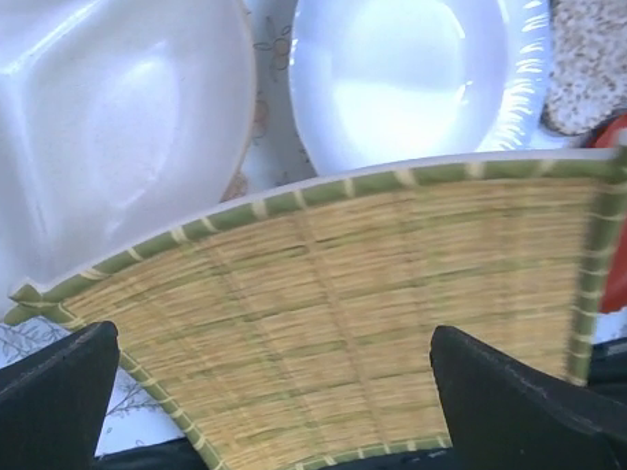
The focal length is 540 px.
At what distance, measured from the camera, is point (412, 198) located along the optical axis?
0.182m

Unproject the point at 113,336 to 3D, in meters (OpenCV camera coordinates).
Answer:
(-0.056, 0.028, 0.146)

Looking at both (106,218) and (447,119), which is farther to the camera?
(447,119)

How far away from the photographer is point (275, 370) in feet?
0.820

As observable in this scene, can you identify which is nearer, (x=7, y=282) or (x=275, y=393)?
(x=7, y=282)

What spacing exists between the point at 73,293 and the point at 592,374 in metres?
0.244

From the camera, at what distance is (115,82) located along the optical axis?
0.779ft

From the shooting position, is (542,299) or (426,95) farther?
(426,95)

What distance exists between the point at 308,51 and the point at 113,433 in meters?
0.236

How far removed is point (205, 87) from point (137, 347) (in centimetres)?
12.4

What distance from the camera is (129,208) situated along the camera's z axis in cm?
25.5

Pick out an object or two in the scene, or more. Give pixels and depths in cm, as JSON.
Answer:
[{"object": "white plate", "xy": [413, 50], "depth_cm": 32.9}, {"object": "cream plate", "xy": [15, 104], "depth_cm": 21.1}]

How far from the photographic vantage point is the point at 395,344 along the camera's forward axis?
0.787ft

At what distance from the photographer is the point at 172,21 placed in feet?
0.779

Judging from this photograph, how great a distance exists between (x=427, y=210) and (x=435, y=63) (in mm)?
184

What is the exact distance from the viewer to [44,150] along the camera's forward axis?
223 mm

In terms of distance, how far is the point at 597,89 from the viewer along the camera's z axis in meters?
0.425

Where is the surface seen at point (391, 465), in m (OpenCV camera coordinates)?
(0.062, 0.183, 0.418)
